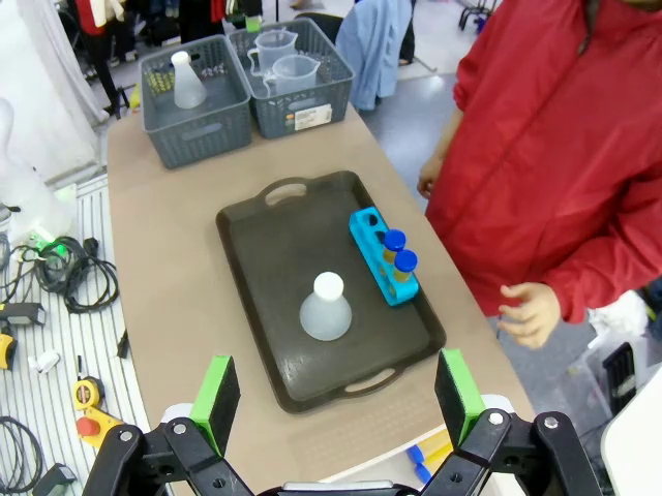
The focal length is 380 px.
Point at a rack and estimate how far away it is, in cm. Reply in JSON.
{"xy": [368, 233], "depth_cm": 62.3}
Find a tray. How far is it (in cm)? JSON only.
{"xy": [259, 258], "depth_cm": 65.7}
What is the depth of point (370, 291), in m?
0.64
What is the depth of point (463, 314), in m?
0.63
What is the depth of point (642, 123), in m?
0.34
